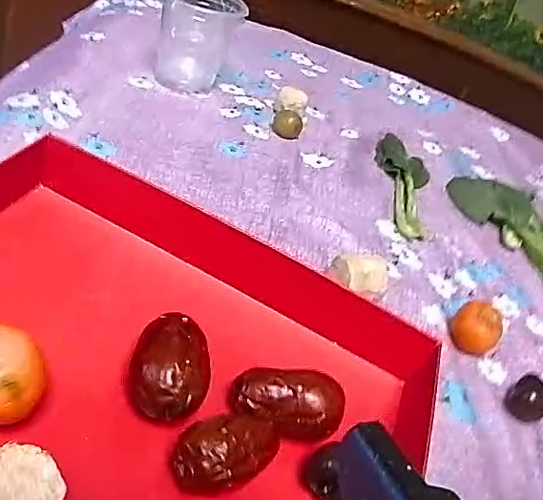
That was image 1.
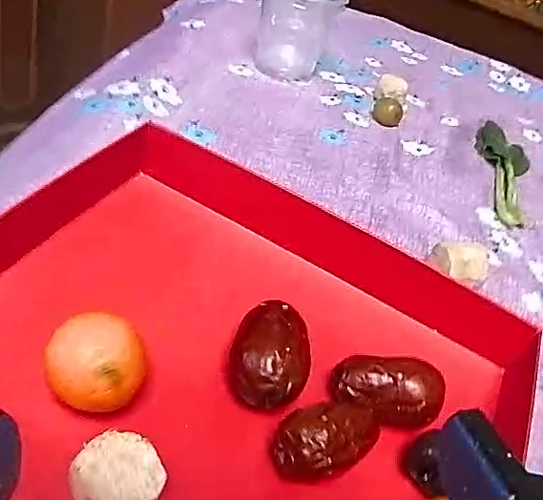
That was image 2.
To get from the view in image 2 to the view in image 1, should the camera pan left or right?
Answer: right
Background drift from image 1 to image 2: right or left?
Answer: right
